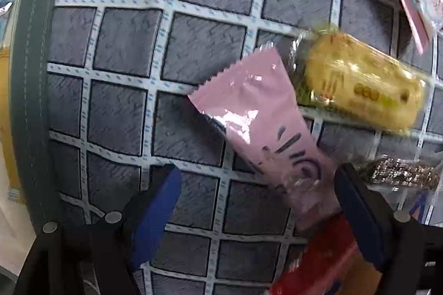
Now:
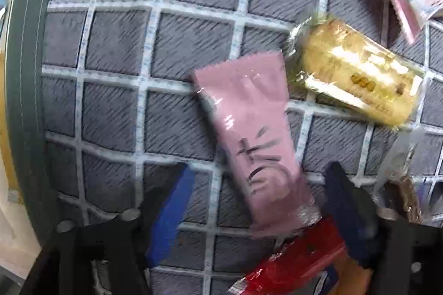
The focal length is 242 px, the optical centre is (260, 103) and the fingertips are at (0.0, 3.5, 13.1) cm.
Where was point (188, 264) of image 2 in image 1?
[191, 270]
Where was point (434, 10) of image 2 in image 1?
out of view
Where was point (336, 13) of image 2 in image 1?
[347, 21]
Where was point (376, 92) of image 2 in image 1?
[380, 101]
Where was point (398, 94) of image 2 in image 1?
[403, 103]
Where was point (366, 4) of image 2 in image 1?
[377, 12]
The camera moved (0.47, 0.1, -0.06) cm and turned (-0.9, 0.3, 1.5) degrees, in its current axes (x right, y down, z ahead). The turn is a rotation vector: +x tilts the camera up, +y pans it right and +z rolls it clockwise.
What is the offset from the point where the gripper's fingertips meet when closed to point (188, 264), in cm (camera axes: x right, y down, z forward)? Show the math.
In image 1: (191, 270)
Lens distortion: too large to triangulate
Depth ≈ 12.7 cm
Right of the camera ≈ -4.7 cm
Down from the camera ≈ 10.5 cm
From the fingertips = (right, down, depth) - fingertips = (-4.7, 10.5, 12.7) - (0.0, 3.5, 13.1) = (-4.7, 7.0, -0.4) cm
Would closing now pinch that exact spot? no
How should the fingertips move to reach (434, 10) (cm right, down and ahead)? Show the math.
In image 1: out of view, so can't triangulate
Depth ≈ 12.6 cm
Right of the camera ≈ 12.0 cm
Down from the camera ≈ -6.4 cm
From the fingertips = (right, down, depth) - fingertips = (12.0, -6.4, 12.6) - (0.0, 3.5, 13.1) = (12.0, -9.9, -0.5) cm
Would closing now pinch that exact spot? no
